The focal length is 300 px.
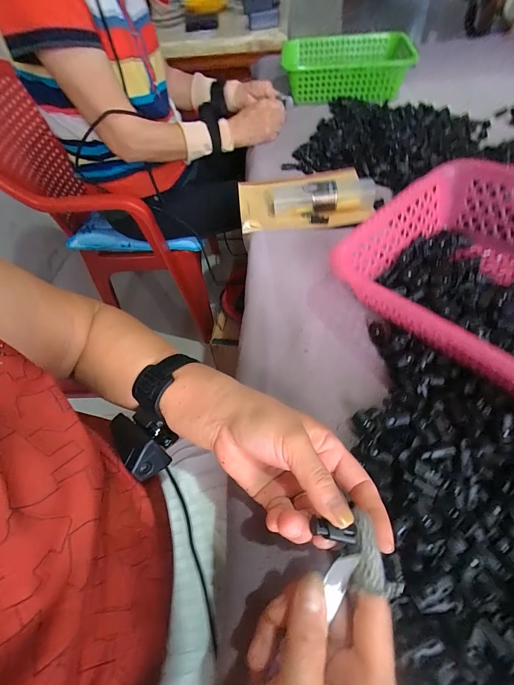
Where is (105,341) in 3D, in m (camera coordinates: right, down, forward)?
(-0.144, -0.001, 0.290)

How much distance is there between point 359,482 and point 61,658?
189 mm

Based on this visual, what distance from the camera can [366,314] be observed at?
36.5 centimetres

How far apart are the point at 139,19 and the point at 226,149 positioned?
314 mm

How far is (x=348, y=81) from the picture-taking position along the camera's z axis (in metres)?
0.675

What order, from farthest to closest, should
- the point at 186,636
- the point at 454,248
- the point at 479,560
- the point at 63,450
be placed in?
1. the point at 454,248
2. the point at 186,636
3. the point at 479,560
4. the point at 63,450

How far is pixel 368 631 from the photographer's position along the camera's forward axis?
0.169 metres

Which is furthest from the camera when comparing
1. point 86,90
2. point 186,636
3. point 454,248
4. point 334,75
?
point 334,75

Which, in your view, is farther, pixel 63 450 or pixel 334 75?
pixel 334 75

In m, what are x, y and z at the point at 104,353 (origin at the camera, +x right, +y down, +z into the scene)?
(-0.143, 0.010, 0.284)

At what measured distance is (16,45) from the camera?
44.6cm

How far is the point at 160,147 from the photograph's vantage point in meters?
0.566

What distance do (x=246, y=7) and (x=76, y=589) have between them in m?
1.948

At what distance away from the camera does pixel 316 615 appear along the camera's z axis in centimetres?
16.4

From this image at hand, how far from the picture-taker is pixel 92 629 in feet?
0.614

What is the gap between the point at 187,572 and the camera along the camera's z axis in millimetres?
285

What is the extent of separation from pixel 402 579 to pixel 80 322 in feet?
1.088

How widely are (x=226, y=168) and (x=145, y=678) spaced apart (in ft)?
2.696

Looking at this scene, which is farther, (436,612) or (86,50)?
(86,50)

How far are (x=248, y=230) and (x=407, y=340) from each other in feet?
0.937

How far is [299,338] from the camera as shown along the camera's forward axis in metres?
0.346

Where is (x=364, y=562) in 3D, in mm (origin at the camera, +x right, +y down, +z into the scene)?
(65, 132, 182)

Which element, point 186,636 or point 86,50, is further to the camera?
point 86,50
